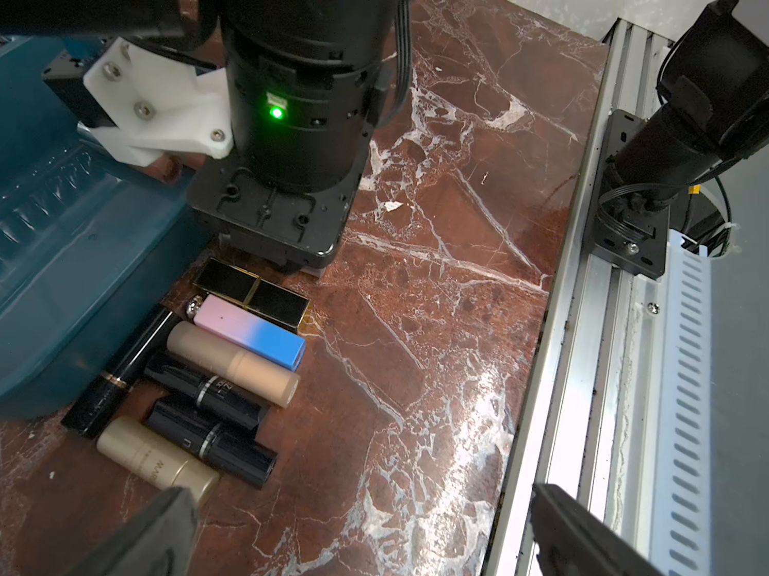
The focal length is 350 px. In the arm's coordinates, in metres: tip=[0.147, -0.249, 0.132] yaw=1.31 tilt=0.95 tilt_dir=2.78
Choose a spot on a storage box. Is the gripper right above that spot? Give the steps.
Storage box: at (2, 241)
Where the gripper would land: (330, 498)
Error right in the picture ≈ -0.232 m
Error up in the picture ≈ 0.147 m
Picture right, in the arm's axes = (cos(yaw), sin(yaw)) = (cos(1.31), sin(1.31)) = (0.258, 0.966)
Picture up, in the arm's axes = (-sin(yaw), cos(yaw)) = (-0.966, 0.258)
Move = error right × picture right + error up × picture up = -0.232 × (0.258, 0.966) + 0.147 × (-0.966, 0.258) = (-0.202, -0.186) m
Target = tip + move = (0.147, -0.249) + (-0.202, -0.186) = (-0.055, -0.435) m
Distance to move = √((-0.202)² + (-0.186)²) = 0.275 m
Lined up (within 0.02 m)? 0.275 ≥ 0.02, so no
